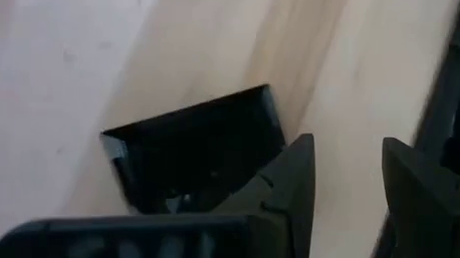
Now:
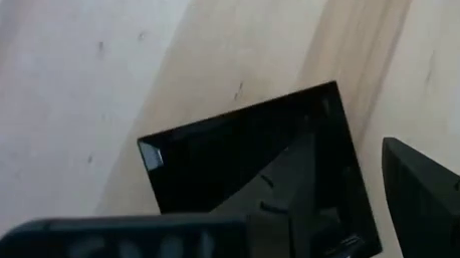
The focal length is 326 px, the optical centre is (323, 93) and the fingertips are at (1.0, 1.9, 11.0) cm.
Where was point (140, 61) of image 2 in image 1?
[103, 67]
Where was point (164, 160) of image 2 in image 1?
[128, 150]
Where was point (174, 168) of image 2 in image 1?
[137, 157]
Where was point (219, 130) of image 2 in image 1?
[174, 124]
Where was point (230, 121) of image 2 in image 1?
[184, 117]
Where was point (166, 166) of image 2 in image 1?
[129, 155]
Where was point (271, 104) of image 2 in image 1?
[217, 103]
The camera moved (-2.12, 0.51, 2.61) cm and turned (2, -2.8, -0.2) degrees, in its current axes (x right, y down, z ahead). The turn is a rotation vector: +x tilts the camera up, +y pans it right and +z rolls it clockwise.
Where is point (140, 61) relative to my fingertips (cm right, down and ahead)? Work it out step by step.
Same point in image 1: (103, 67)
Lens distortion: small
With the camera's turn undone = (103, 67) rotated by (-2, 2.8, 0.2) degrees = (126, 78)
Disparity in y = 78 - 61 = 17 px
Pixels from centre = 78 - 93 = -15 px
Depth = (focal length × move down - pixels from centre × move ahead) / disparity = (326 × 0.51 - (-15) × 2.61) / 17 = (166.26 - (-39.15)) / 17 = 205.41 / 17 = 12.1 cm
Right of the camera = (x - centre x) × depth / focal length = (140 - 323) × 12.1 / 326 = -6.8 cm
Down from the camera = (y - centre y) × depth / focal length = (61 - 93) × 12.1 / 326 = -1.2 cm
From the fingertips = (right, down, depth) - fingertips = (-6.8, -1.2, 12.1) - (1.0, 1.9, 11.0) = (-7.8, -3.1, 1.1) cm
Is that point where the fingertips would close? no
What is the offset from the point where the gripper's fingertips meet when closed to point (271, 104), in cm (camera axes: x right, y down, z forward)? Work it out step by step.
Same point in image 1: (217, 103)
Lens distortion: small
With the camera's turn undone = (217, 103) rotated by (-2, 2.8, 0.2) degrees = (234, 114)
Disparity in x = 234 - 271 = -37 px
Pixels from centre = 234 - 323 = -89 px
Depth = (focal length × move right - pixels from centre × move ahead) / disparity = (326 × (-2.12) - (-89) × 2.61) / (-37) = (-691.12 - (-232.29)) / (-37) = -458.83 / (-37) = 12.4 cm
Right of the camera = (x - centre x) × depth / focal length = (271 - 323) × 12.4 / 326 = -2.0 cm
Down from the camera = (y - centre y) × depth / focal length = (104 - 93) × 12.4 / 326 = 0.4 cm
From the fingertips = (right, down, depth) - fingertips = (-2.0, 0.4, 12.4) - (1.0, 1.9, 11.0) = (-3.0, -1.5, 1.4) cm
Is that point where the fingertips would close? no
